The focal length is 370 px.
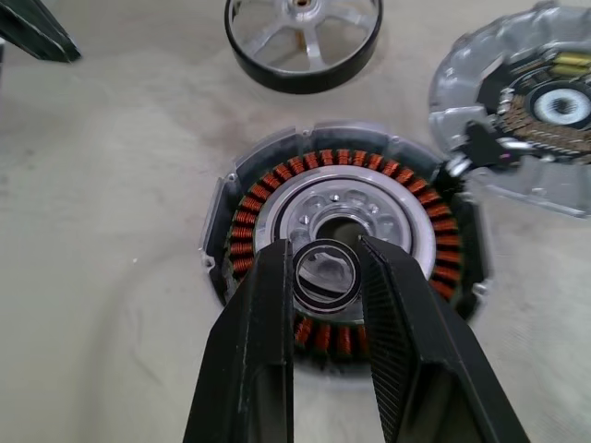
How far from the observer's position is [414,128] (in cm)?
16.6

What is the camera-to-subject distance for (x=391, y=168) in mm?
135

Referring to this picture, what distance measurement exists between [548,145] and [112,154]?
17.9 centimetres

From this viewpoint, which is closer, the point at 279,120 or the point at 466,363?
the point at 466,363

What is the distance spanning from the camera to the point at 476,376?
0.183ft

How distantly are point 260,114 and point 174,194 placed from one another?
0.188 feet

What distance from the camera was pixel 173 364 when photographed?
12.3 centimetres

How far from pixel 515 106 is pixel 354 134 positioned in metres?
0.059

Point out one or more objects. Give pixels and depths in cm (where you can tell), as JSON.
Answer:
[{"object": "small dark ring", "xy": [326, 274]}, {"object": "spoked rotor", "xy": [303, 78], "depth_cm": 17.5}]

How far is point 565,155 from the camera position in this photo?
4.75 inches

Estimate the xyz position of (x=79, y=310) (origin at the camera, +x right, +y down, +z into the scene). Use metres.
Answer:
(-0.079, 0.034, 0.135)

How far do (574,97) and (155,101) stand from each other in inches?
7.21

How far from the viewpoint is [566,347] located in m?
0.118

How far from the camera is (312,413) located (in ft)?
0.358

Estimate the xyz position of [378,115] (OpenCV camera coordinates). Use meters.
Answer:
(0.041, -0.049, 0.172)

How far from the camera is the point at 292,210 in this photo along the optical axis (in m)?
0.131

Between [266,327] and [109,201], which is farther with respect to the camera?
[109,201]

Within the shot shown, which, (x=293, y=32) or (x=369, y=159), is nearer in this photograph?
(x=369, y=159)
